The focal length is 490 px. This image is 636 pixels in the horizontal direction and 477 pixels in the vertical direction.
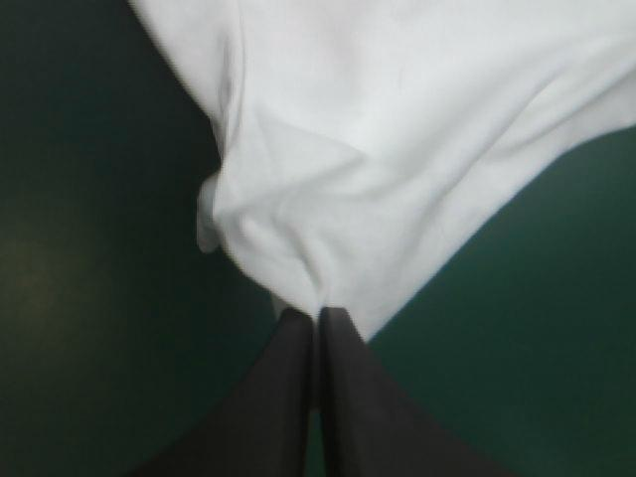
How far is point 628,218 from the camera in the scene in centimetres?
25.0

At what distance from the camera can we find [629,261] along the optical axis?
0.253m

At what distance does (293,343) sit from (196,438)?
0.033m

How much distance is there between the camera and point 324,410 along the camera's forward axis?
0.325 feet

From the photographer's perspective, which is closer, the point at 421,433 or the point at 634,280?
the point at 421,433

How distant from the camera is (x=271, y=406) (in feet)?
0.247

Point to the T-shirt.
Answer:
(398, 150)

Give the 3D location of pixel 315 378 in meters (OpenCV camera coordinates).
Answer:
(0.000, 0.037, 0.111)

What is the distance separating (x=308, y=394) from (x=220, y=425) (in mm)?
37

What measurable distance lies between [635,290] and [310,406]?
22.2cm

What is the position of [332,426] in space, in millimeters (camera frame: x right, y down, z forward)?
(3, 36, 85)

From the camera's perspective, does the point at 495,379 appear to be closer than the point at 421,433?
No

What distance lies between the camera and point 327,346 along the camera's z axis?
97 mm

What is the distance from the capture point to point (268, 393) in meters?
0.079

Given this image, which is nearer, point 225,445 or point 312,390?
point 225,445

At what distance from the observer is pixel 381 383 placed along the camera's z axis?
84 millimetres

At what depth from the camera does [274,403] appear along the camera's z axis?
0.076m
